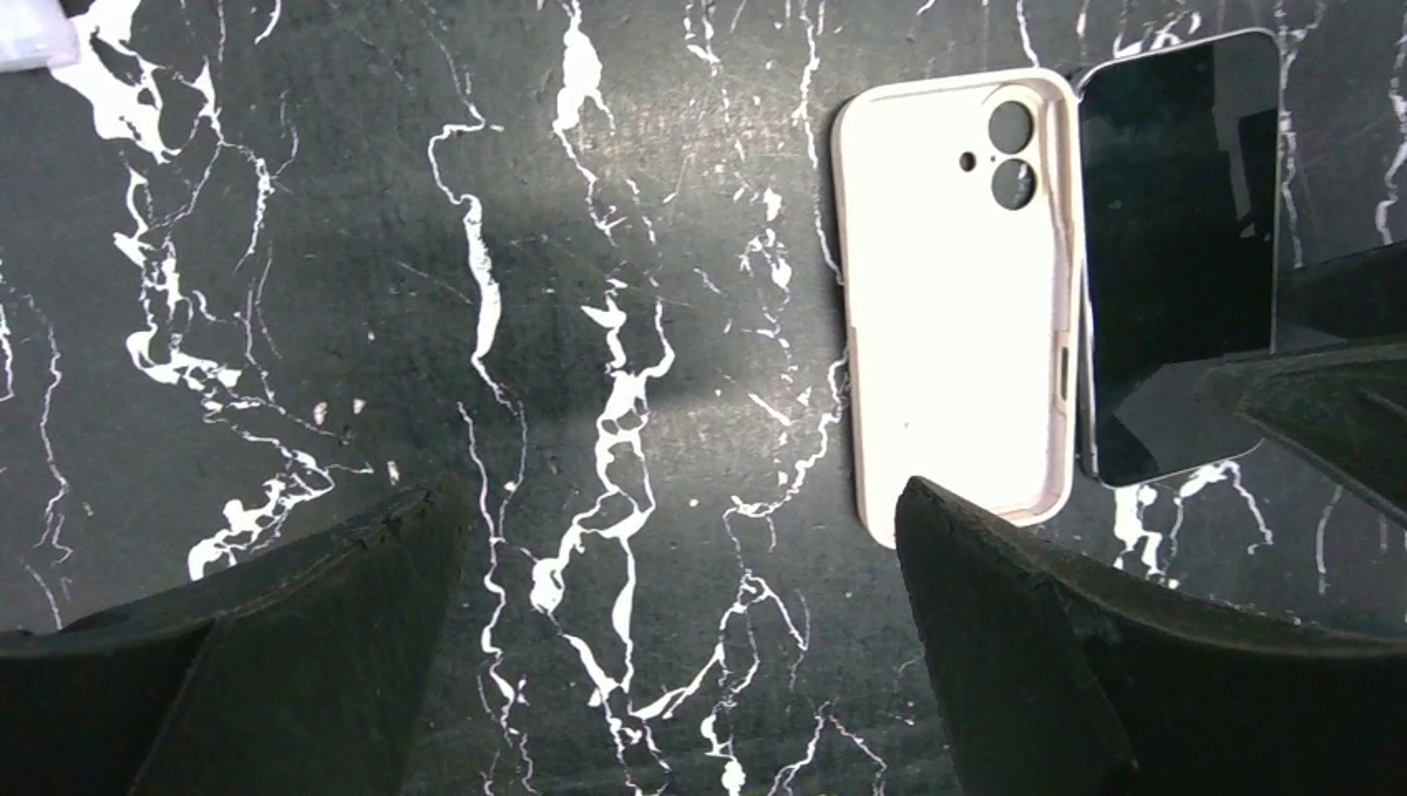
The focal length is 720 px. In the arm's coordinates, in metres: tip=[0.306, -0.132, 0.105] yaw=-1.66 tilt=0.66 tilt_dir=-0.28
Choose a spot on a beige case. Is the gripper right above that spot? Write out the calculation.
Beige case: at (959, 264)
Spot straight below the gripper: (643, 398)
Offset right in the image ≈ 0.103 m
Offset up in the image ≈ 0.043 m
Image right, in the arm's axes = (cos(yaw), sin(yaw)) = (cos(-1.66), sin(-1.66)) = (-0.089, -0.996)
Image up, in the arm's axes = (-sin(yaw), cos(yaw)) = (0.996, -0.089)
Move = offset right * image right + offset up * image up = 0.103 * (-0.089, -0.996) + 0.043 * (0.996, -0.089) = (0.034, -0.106) m
Goal = tip + move = (0.306, -0.132) + (0.034, -0.106) = (0.340, -0.238) m
Length of the move = sqrt(0.034^2 + (-0.106)^2) = 0.111 m
Lined up (within 0.02 m)? 0.111 >= 0.02, so no
